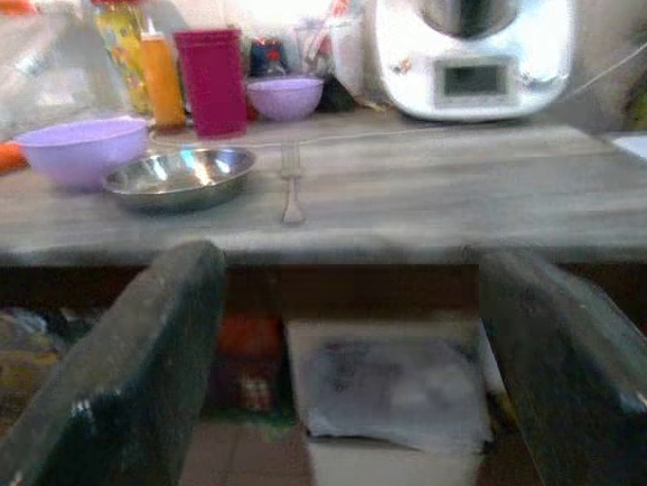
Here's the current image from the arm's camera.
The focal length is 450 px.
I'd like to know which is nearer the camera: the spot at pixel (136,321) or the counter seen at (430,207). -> The spot at pixel (136,321).
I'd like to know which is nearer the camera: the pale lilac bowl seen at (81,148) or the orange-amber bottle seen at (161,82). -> The pale lilac bowl.
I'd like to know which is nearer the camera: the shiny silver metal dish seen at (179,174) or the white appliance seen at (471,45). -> The shiny silver metal dish.
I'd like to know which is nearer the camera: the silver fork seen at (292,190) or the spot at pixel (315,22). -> The silver fork seen at (292,190).
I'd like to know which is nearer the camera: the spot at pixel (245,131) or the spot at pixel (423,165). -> The spot at pixel (423,165).
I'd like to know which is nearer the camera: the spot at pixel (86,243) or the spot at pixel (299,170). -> The spot at pixel (86,243).
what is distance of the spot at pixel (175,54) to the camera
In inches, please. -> About 28.2 inches.
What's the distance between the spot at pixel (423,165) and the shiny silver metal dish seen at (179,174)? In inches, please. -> About 10.4 inches.
